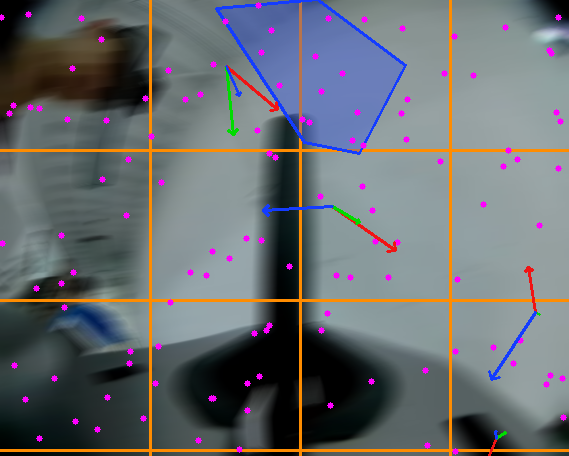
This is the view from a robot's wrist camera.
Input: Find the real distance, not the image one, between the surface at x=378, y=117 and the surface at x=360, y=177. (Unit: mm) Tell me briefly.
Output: Looks like 178 mm.
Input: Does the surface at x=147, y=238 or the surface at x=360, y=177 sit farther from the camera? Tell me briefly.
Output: The surface at x=147, y=238 is further away.
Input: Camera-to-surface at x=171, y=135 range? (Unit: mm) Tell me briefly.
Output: 1242 mm, roughly.
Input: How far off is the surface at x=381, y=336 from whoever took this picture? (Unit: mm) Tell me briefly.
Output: 264 mm, roughly.
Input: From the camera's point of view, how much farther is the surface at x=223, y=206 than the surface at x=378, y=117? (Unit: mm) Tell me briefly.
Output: Close to 286 mm.
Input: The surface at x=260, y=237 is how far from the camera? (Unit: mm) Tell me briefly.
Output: About 482 mm.
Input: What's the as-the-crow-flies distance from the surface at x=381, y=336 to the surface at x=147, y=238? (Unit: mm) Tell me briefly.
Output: 2074 mm or so.
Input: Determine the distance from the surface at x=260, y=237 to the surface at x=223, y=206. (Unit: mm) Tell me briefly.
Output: approx 242 mm
